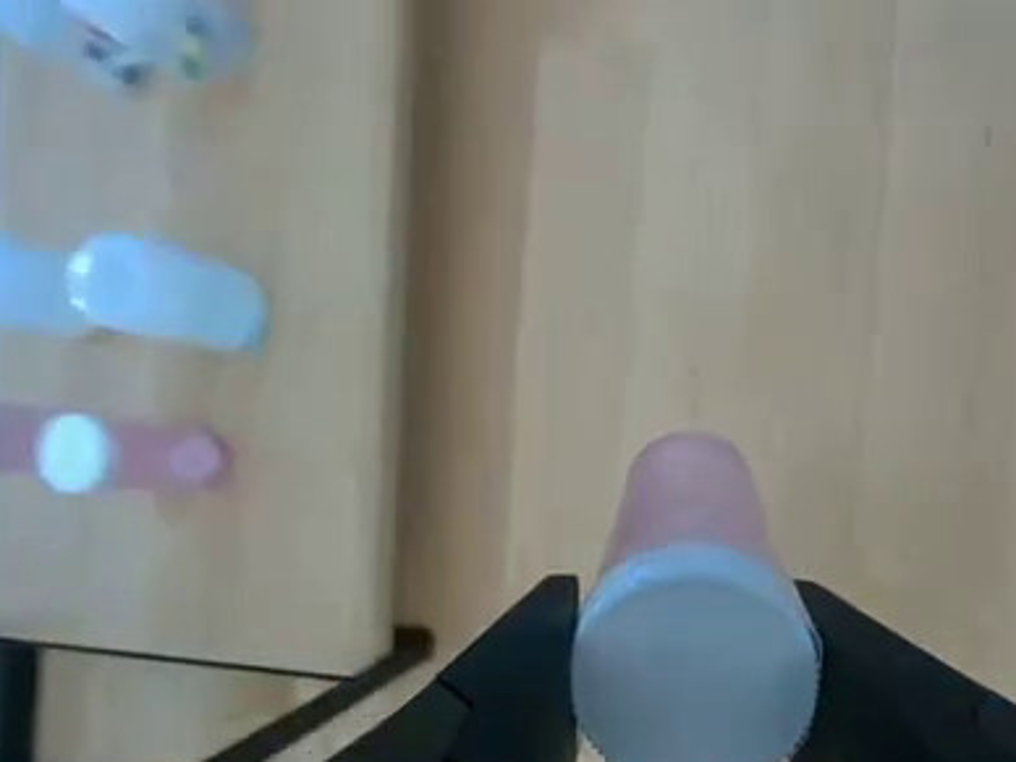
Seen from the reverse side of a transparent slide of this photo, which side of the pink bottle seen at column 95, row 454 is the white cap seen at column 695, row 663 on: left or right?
left
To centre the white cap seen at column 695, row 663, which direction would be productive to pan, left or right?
right
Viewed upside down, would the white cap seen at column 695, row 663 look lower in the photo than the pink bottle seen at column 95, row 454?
no
